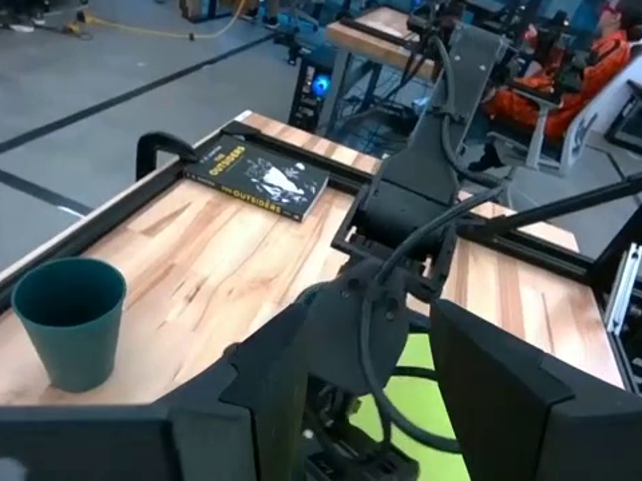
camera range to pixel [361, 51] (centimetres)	187.9
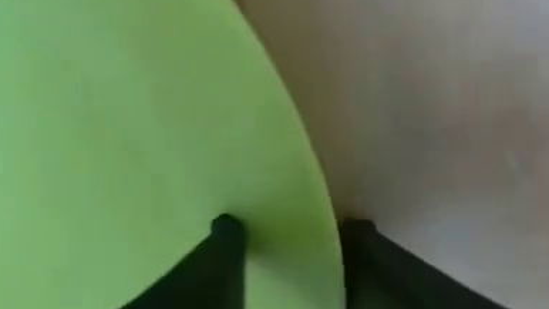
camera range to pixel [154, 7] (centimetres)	8.1
